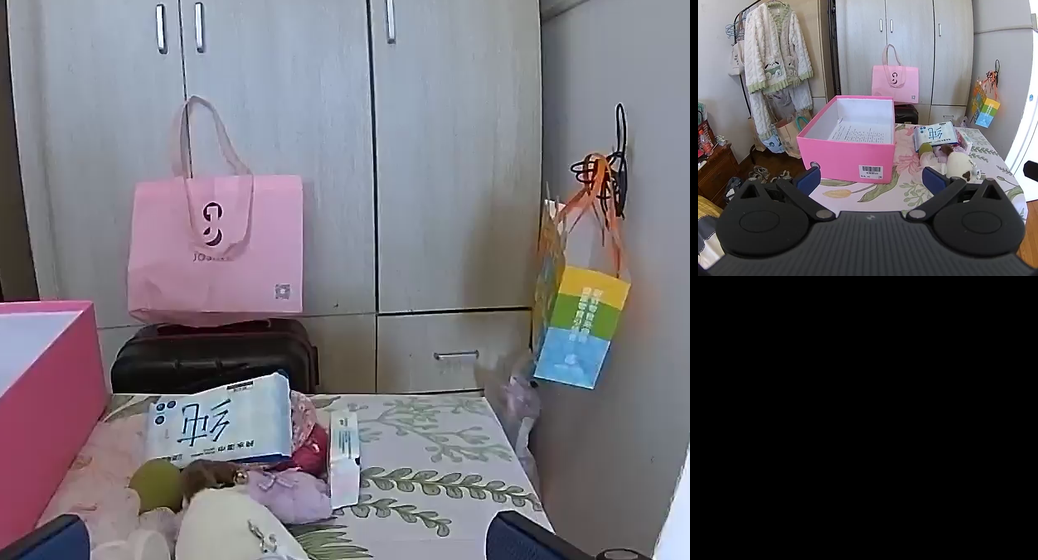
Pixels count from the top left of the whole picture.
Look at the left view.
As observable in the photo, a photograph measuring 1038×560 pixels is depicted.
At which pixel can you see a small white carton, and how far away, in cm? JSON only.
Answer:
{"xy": [345, 460], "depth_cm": 42.0}

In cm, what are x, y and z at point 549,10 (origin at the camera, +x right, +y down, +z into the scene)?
(43.7, -58.1, 117.4)

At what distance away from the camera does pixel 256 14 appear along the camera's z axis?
42.75 inches

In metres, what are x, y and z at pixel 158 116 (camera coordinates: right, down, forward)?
(-0.344, -0.321, 1.117)

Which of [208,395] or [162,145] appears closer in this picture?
[208,395]

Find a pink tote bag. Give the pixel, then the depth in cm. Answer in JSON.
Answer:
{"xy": [217, 245], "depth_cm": 107.7}

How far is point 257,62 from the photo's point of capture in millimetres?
1112

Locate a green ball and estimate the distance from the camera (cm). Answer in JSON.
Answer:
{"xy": [157, 486], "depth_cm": 39.9}

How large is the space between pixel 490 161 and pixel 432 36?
0.27 meters

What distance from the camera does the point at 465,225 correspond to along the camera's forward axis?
4.067 feet

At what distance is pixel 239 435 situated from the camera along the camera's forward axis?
43.5 centimetres

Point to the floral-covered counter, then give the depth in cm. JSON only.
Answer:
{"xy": [443, 523], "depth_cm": 41.5}

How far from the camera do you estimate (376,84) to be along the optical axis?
114.5 cm

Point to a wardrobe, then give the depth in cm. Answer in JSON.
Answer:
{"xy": [277, 42], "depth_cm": 110.4}

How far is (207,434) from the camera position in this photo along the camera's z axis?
0.44 metres

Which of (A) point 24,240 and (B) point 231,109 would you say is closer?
(B) point 231,109

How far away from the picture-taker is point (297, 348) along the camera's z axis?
1075mm

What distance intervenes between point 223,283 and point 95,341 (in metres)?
0.52

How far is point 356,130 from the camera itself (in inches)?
45.95

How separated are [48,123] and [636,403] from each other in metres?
1.14

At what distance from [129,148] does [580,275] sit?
83.1 cm

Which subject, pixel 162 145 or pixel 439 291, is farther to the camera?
pixel 439 291

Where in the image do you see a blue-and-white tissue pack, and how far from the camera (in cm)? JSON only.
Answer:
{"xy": [223, 427], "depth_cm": 44.4}
